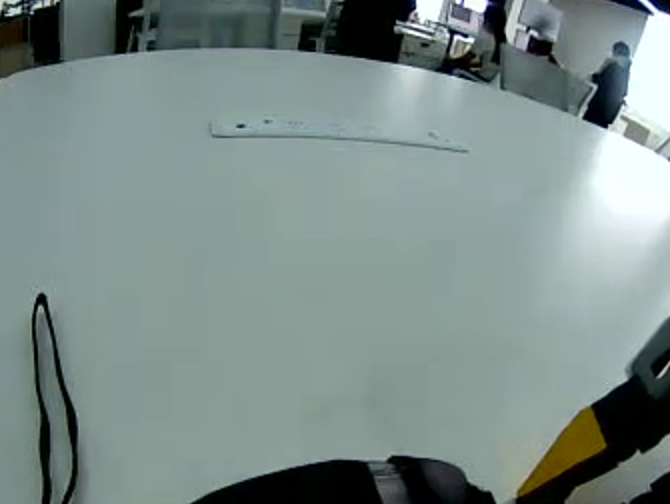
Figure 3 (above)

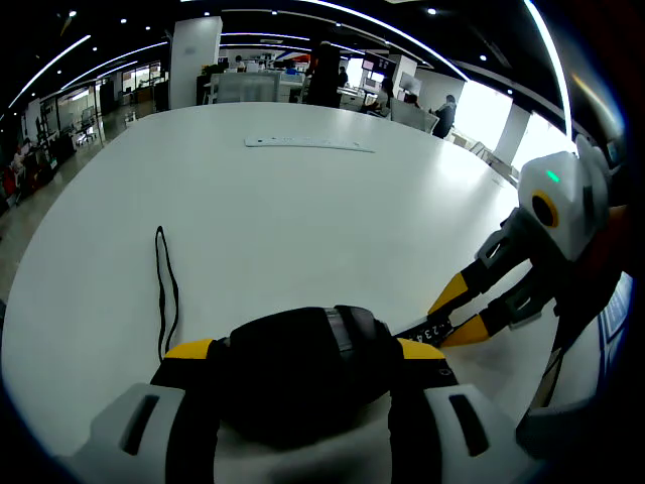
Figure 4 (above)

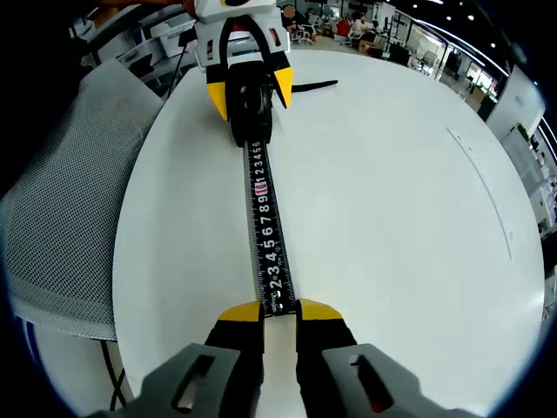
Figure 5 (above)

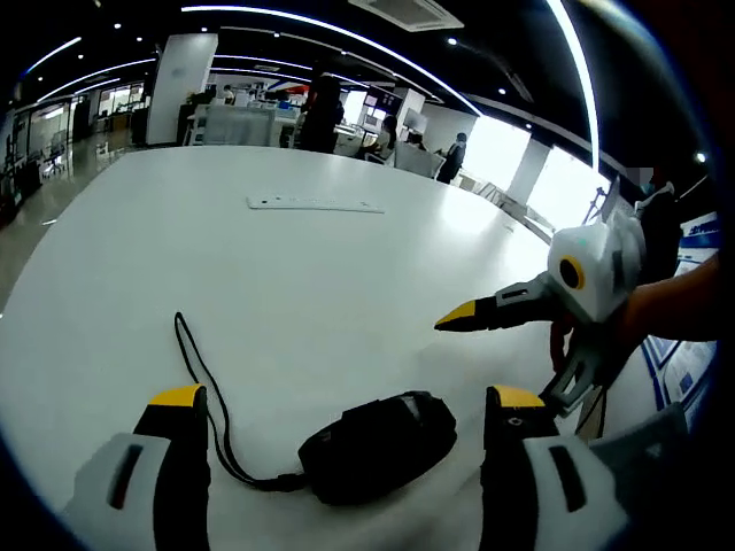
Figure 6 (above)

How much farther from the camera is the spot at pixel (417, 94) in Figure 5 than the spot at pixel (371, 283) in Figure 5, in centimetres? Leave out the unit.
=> 17.1
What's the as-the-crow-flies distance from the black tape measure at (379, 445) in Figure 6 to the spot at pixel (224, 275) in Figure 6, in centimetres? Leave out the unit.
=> 23.3
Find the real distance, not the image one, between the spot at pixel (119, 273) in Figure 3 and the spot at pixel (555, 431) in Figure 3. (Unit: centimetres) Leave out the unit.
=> 24.7
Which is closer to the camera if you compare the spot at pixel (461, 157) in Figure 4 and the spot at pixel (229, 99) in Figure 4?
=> spot at pixel (461, 157) in Figure 4
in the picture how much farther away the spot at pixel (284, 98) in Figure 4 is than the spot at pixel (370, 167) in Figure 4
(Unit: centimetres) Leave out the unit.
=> 204.3
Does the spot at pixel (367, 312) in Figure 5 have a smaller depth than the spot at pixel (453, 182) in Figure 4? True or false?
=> True.
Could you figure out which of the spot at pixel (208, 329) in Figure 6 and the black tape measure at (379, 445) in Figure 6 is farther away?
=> spot at pixel (208, 329) in Figure 6
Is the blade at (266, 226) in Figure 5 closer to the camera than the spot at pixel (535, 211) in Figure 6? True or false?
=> True.
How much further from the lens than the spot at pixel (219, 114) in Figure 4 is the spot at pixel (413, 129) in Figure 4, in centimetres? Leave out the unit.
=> 46.8
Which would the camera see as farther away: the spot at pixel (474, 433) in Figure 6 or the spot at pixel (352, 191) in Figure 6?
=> spot at pixel (352, 191) in Figure 6
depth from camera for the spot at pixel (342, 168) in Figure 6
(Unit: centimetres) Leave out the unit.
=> 81.0
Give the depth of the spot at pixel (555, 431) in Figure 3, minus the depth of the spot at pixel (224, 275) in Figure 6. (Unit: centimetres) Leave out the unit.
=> -6.3
